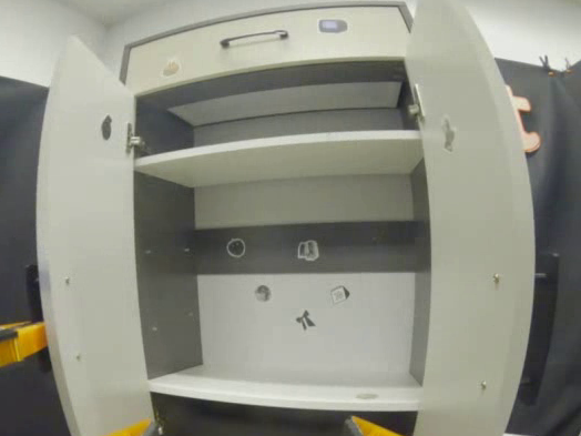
Compared to the point at (498, 239), how much farther from the lens is the point at (387, 323)? Reply in plain English.
Answer: Around 515 mm deeper.
Compared to the point at (431, 381), how much farther from the lens is the point at (323, 337)? Reply in plain English.
Answer: Around 378 mm deeper.
what depth is the point at (325, 183) at
Reply in plain English.
Answer: 806 mm, roughly.
please estimate depth for the point at (281, 247)
Reply in plain English.
Answer: 832 mm or so.
What depth does the camera see the point at (338, 274) at? Reply in plain English.
Answer: 803 mm from the camera.
